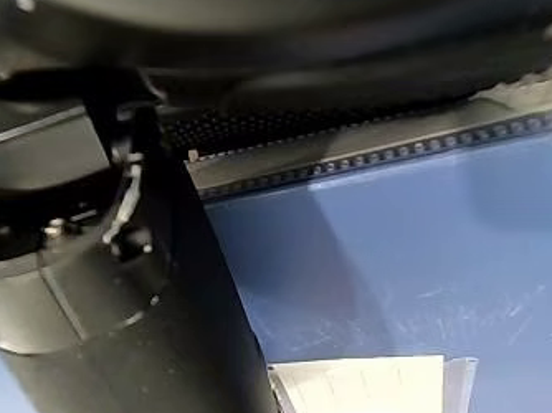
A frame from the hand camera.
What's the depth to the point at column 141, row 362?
2.4 inches.
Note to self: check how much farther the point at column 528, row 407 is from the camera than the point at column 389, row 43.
3.7 inches.
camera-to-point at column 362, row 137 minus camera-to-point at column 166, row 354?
1.4 inches.
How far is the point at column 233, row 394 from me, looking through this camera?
2.8 inches.
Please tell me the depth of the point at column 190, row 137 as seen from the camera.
3.5 inches.
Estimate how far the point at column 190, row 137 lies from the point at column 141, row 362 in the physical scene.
1.7 inches.
